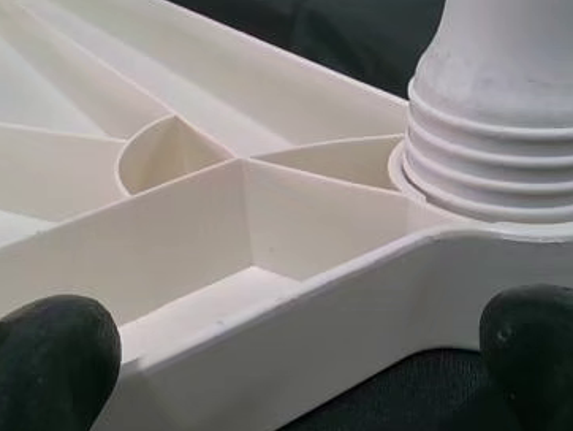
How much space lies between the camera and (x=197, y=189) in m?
0.129

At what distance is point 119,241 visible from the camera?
0.392ft

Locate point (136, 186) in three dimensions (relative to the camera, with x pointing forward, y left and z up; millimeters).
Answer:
(146, 35, 7)

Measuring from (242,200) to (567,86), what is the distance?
0.220 feet

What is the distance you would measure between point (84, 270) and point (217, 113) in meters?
0.101

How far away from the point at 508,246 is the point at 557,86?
2.6 centimetres

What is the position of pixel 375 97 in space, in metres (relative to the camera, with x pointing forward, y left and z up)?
(0.153, -0.021, 0.028)

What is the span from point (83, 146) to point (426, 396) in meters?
0.096

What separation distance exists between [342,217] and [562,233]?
3.9 centimetres

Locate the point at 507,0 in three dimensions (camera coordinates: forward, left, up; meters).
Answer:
(0.094, -0.031, 0.030)

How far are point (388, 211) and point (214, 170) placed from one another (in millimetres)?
38

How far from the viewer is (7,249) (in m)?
0.104

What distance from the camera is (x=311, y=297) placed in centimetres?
9.6

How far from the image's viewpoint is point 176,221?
129 millimetres

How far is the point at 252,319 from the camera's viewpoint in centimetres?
8.9

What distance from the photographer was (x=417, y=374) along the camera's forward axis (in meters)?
0.109

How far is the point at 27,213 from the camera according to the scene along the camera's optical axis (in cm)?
16.3

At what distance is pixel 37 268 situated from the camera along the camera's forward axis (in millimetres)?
108
